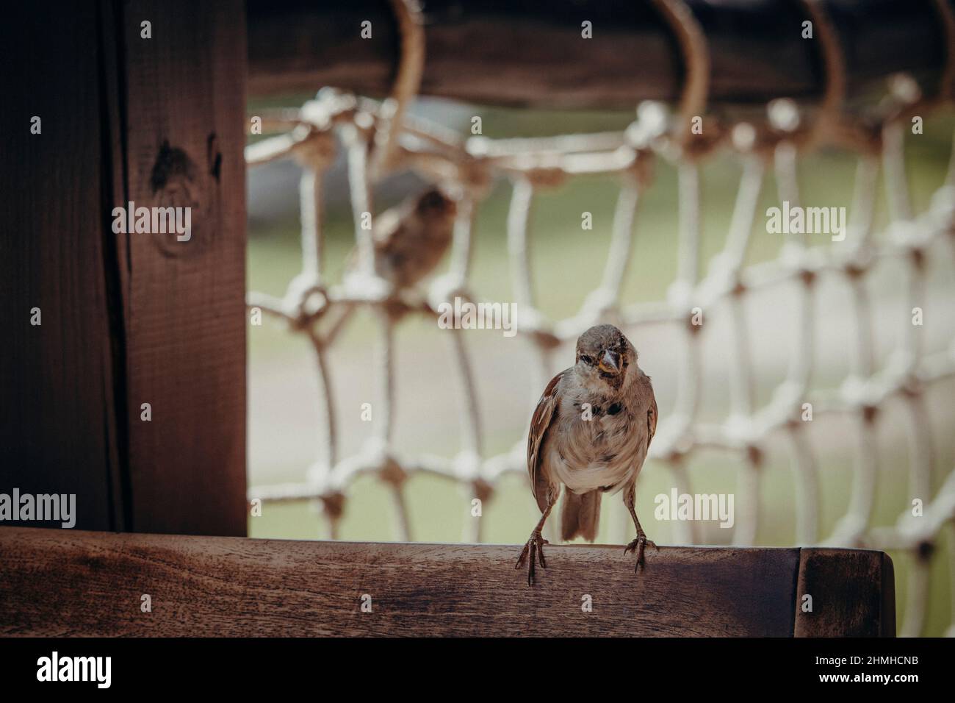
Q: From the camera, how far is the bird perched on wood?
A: Roughly 0.627 m from the viewpoint.
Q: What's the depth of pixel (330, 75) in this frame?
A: Close to 0.709 m.
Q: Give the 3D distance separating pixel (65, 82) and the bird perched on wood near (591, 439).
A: 0.270 m or so.
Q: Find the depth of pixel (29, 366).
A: Maybe 0.578 m.
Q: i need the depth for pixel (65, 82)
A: 0.581 m from the camera.
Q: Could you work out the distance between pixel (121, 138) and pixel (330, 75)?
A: Somewhere around 0.150 m.
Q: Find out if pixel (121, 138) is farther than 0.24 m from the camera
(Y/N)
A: Y
